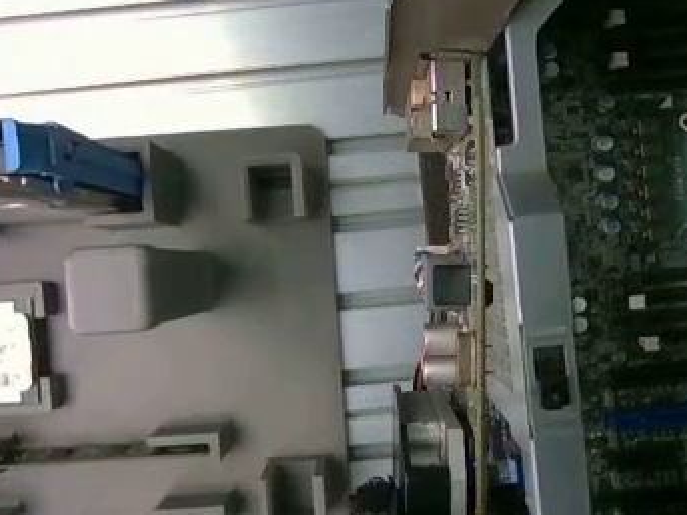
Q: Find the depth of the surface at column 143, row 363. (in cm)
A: 40.9
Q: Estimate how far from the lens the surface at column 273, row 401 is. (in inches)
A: 16.0
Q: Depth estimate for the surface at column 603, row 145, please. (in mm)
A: 377
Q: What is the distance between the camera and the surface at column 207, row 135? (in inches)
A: 16.1
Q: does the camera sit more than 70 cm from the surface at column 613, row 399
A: no
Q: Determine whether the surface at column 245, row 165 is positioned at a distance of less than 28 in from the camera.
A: yes
